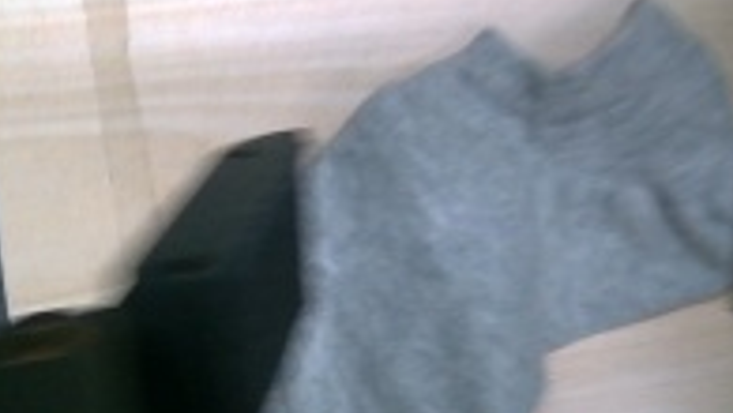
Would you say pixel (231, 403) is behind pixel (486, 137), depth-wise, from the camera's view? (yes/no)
no
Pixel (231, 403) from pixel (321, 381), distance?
Looks like 113 millimetres.
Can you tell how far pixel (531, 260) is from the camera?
Somewhere near 191 millimetres.
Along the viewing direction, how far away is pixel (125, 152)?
About 202 millimetres.
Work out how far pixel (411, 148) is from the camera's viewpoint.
Around 183 millimetres.
